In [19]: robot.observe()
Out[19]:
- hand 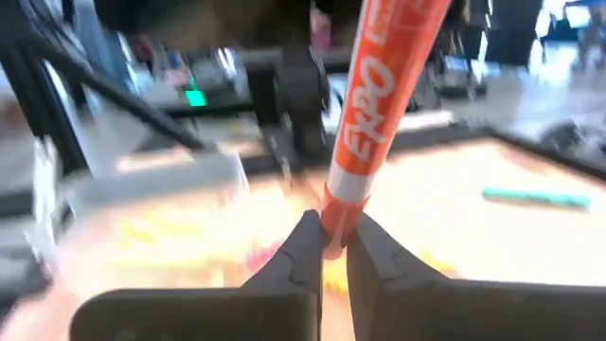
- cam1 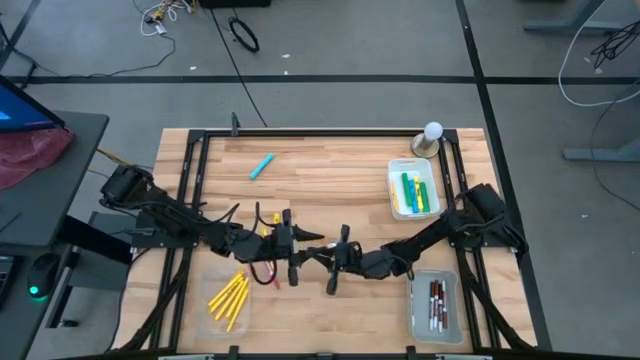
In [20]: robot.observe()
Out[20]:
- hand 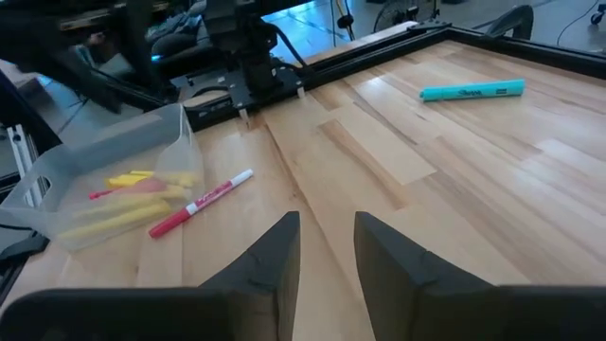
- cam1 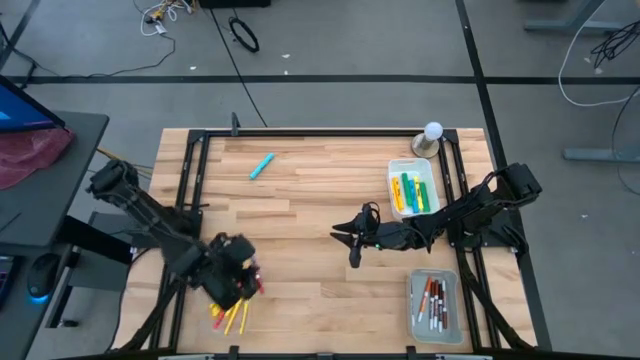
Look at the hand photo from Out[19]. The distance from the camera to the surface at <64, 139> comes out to 407 millimetres.
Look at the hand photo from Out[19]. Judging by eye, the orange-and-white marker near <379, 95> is 53 millimetres from the camera.
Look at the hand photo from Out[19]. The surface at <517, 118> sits 3097 millimetres from the camera.
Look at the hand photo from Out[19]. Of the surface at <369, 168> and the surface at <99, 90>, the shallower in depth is the surface at <369, 168>.
